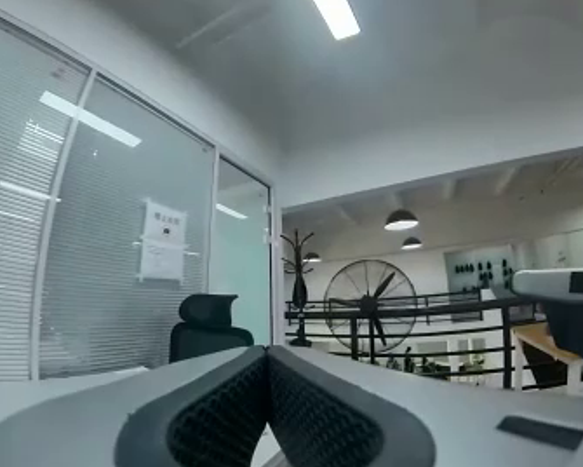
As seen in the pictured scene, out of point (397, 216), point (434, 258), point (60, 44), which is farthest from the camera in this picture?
point (434, 258)

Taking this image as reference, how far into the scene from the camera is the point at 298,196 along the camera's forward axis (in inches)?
112.53

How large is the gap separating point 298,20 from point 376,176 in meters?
1.670

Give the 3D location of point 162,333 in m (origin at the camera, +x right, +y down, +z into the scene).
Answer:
(-0.744, 0.599, 1.391)

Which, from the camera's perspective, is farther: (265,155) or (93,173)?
(265,155)

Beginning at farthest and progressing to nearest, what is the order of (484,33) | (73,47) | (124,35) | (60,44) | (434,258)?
1. (434,258)
2. (484,33)
3. (124,35)
4. (73,47)
5. (60,44)

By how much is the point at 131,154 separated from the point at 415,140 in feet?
8.086

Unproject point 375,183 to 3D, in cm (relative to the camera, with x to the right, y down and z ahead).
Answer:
(82.6, -48.2, 252.0)

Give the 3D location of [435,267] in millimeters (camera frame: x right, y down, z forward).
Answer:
(3688, 887, 6350)

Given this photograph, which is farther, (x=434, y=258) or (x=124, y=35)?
(x=434, y=258)

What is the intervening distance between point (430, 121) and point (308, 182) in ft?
4.645

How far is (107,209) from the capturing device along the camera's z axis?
117.4 centimetres

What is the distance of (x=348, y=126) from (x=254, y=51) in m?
1.287

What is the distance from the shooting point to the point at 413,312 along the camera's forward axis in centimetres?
202.5

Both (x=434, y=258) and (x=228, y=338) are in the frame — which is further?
(x=434, y=258)

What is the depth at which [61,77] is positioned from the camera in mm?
936

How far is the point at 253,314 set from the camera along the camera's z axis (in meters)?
2.309

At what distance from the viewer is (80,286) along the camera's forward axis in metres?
1.014

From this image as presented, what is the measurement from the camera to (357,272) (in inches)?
87.98

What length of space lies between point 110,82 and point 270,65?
181.6 cm

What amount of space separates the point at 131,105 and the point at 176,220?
78.6cm

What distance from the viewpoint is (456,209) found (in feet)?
21.145

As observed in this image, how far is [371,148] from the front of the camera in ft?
8.548
